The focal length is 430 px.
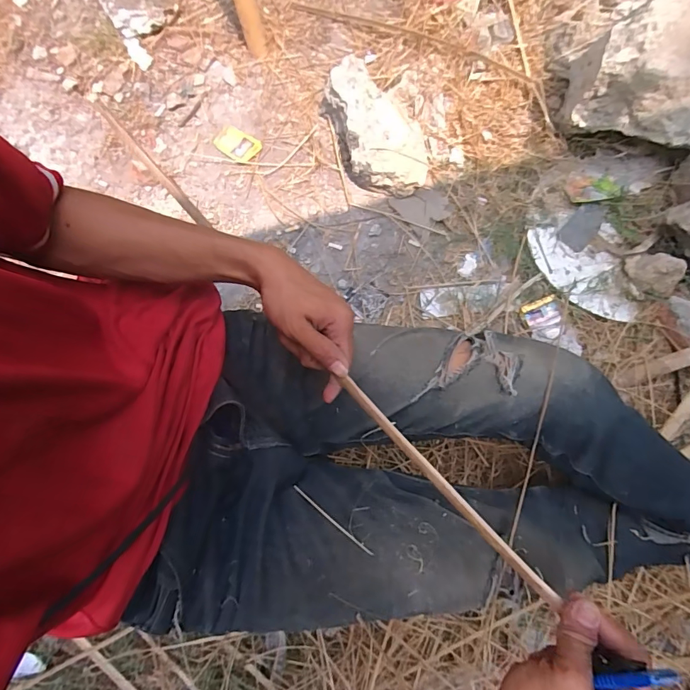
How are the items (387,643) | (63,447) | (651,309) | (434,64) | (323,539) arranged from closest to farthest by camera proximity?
1. (63,447)
2. (323,539)
3. (387,643)
4. (651,309)
5. (434,64)

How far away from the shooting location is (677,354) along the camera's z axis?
76.4 cm

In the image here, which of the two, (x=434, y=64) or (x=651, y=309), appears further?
(x=434, y=64)

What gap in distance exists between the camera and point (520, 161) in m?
0.93

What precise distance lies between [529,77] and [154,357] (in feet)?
3.28

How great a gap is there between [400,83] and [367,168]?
0.28 m

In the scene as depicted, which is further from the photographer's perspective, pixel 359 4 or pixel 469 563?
pixel 359 4

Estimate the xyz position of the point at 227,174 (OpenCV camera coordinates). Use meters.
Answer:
(-0.262, -0.380, 0.969)

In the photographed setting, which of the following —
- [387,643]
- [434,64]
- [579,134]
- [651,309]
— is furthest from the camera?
[434,64]

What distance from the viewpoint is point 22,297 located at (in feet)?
0.99

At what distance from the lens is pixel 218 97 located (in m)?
1.00

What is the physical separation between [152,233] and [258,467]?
259mm

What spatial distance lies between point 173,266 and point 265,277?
0.10m

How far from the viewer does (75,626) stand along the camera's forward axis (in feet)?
1.37

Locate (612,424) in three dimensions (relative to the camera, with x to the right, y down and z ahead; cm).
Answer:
(31.4, 9.3, 50.9)

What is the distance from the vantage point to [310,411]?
0.50 meters

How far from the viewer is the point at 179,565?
41.2 cm

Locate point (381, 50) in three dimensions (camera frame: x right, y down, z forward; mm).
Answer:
(87, -700, 1029)

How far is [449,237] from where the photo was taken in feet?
3.00

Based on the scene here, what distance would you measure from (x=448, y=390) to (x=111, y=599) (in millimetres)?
394

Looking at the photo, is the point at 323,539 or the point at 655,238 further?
the point at 655,238

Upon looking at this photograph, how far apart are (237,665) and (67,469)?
537mm

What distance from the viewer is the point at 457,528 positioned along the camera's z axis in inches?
20.67
